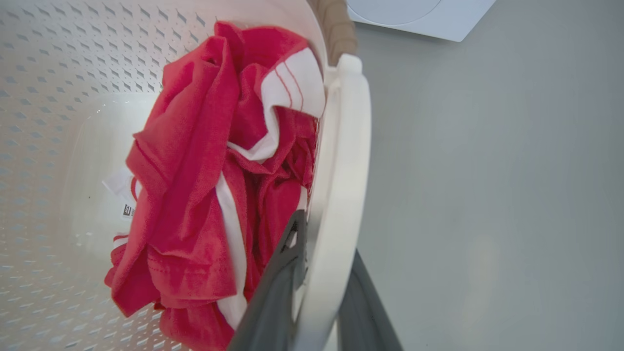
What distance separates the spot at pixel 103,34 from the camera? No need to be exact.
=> 15 cm.
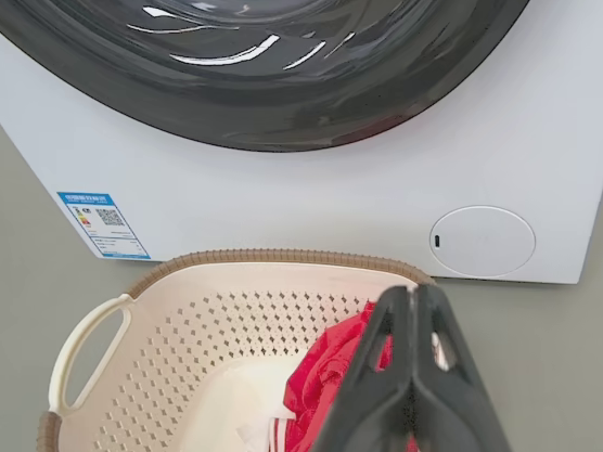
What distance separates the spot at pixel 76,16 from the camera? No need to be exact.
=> 46 cm.
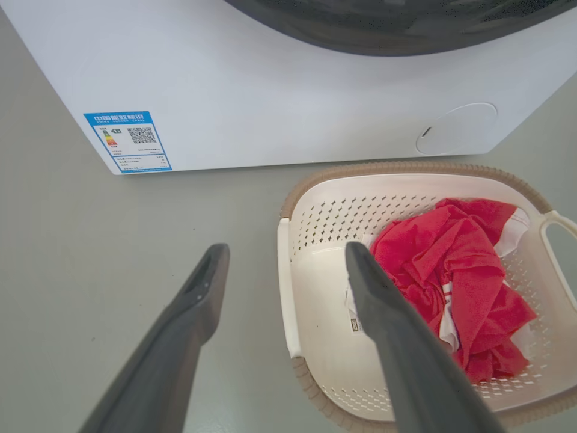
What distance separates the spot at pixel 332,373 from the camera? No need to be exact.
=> 34 cm.
